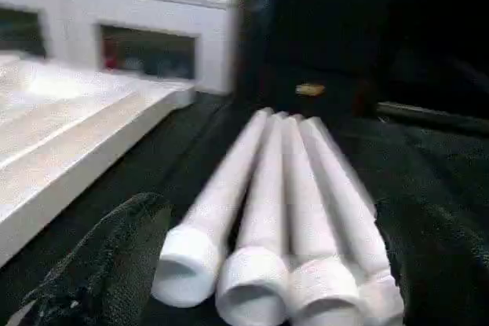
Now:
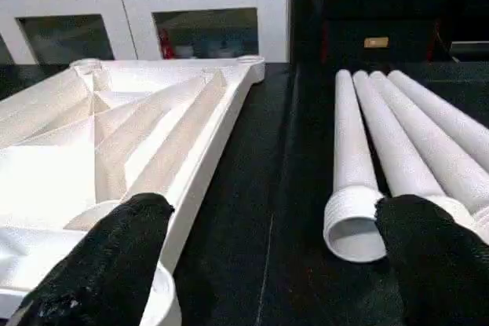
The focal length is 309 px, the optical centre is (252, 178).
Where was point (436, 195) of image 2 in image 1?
[263, 246]
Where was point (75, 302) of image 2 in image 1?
on the gripper
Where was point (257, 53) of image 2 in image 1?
[195, 78]
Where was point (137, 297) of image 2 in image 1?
on the gripper
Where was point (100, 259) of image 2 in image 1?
on the gripper
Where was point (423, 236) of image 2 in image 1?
on the gripper
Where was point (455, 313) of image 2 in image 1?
on the gripper
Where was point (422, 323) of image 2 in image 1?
on the gripper
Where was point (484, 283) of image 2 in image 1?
on the gripper
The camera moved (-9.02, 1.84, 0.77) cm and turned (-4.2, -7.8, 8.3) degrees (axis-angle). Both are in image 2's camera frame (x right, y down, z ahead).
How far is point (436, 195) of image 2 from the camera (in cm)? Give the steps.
Same point in image 1: (263, 246)
Lens distortion: small
Corrected for the turn = (263, 246) rotated by (4.2, 7.8, -8.3) degrees = (313, 218)
Shift in x = 313 - 436 = -123 px
Pixels from centre = 313 - 252 = 61 px
Depth = (focal length × move right - pixels from centre × move ahead) / shift = (309 × (-9.02) - 61 × 0.77) / (-123) = (-2787.18 - 46.97) / (-123) = -2834.15 / (-123) = 23.0 cm
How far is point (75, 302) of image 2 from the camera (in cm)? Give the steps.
Same point in image 1: it moves with the camera, so can't triangulate
Estimated depth ≈ 5.7 cm
